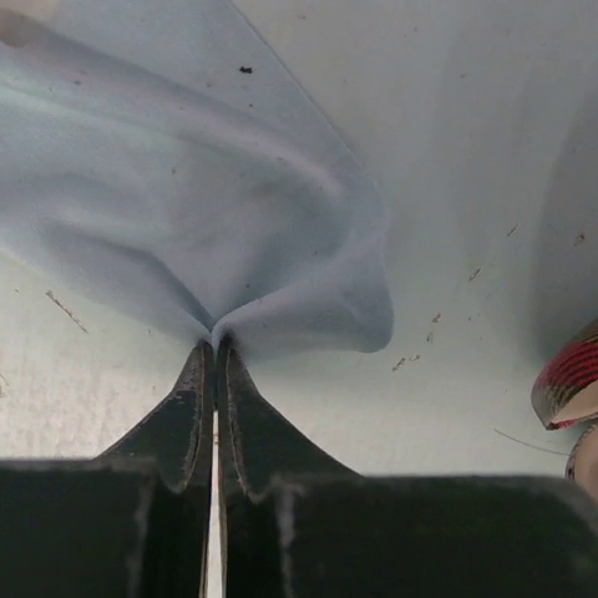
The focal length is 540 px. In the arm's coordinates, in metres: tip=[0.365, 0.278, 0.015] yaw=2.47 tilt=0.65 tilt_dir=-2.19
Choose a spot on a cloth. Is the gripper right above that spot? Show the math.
Cloth: pixel (126, 143)
Going straight down, the gripper lands at: (216, 355)
Offset right in the picture ≈ -0.023 m
Offset up in the picture ≈ 0.057 m
Picture right, in the arm's axes = (cos(yaw), sin(yaw)) = (cos(2.47), sin(2.47)) = (-0.783, 0.622)
Picture up, in the arm's axes = (-sin(yaw), cos(yaw)) = (-0.622, -0.783)
Move = offset right × picture right + offset up × picture up = -0.023 × (-0.783, 0.622) + 0.057 × (-0.622, -0.783) = (-0.017, -0.059) m
New position = tip + move = (0.365, 0.278) + (-0.017, -0.059) = (0.348, 0.219) m
Distance to move = √((-0.017)² + (-0.059)²) = 0.061 m
Lined up (within 0.02 m)? 0.061 ≥ 0.02, so no
